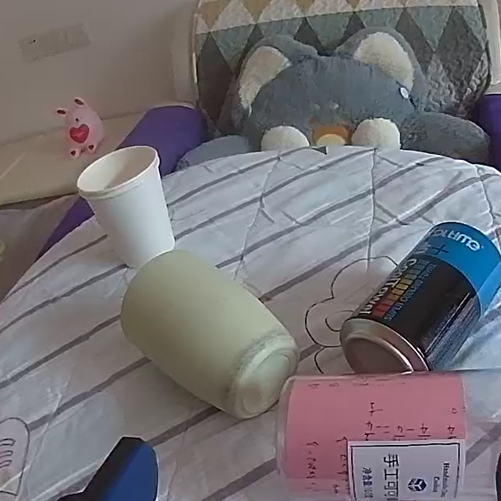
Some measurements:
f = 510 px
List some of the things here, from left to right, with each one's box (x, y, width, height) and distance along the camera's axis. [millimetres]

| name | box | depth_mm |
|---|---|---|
| pink rabbit figurine | [56, 98, 48, 59] | 1207 |
| white paper cup | [77, 146, 98, 122] | 377 |
| gray plush toy | [224, 29, 265, 133] | 963 |

